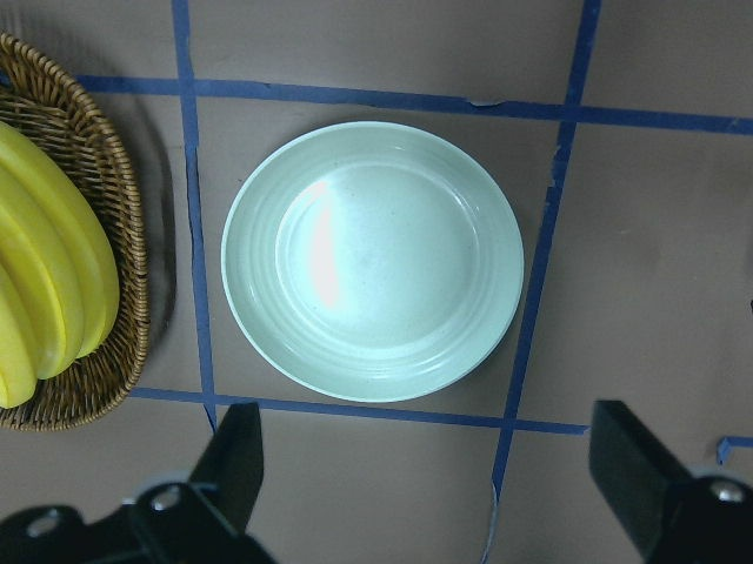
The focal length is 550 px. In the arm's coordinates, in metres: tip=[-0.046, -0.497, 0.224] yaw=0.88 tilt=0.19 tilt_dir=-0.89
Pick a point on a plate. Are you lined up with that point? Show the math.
Plate: at (373, 262)
Spot straight below the gripper: (421, 213)
Offset right in the picture ≈ -0.032 m
Offset up in the picture ≈ -0.035 m
Picture right, in the arm's axes = (cos(yaw), sin(yaw)) = (cos(0.88), sin(0.88)) = (0.637, 0.771)
Picture up, in the arm's axes = (-sin(yaw), cos(yaw)) = (-0.771, 0.637)
Move = offset right · picture right + offset up · picture up = -0.032 · (0.637, 0.771) + (-0.035) · (-0.771, 0.637) = (0.007, -0.047) m
Target = tip + move = (-0.046, -0.497) + (0.007, -0.047) = (-0.039, -0.544) m
Distance to move = √(0.007² + (-0.047)²) = 0.048 m
Lined up (within 0.02 m)? 0.048 ≥ 0.02, so no
